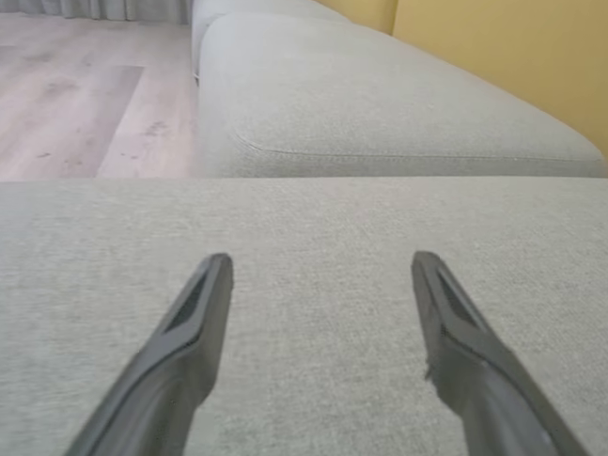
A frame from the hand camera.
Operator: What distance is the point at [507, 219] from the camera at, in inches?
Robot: I'd say 12.1 inches.
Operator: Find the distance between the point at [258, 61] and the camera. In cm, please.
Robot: It's roughly 78.9 centimetres from the lens.
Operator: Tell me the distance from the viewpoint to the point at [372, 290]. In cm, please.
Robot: About 22.3 centimetres from the camera.
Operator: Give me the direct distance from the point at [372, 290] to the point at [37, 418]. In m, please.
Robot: ~0.144 metres
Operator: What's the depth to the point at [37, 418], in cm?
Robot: I'd estimate 15.1 centimetres.
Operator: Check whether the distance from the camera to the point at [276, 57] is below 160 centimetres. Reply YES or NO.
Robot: YES
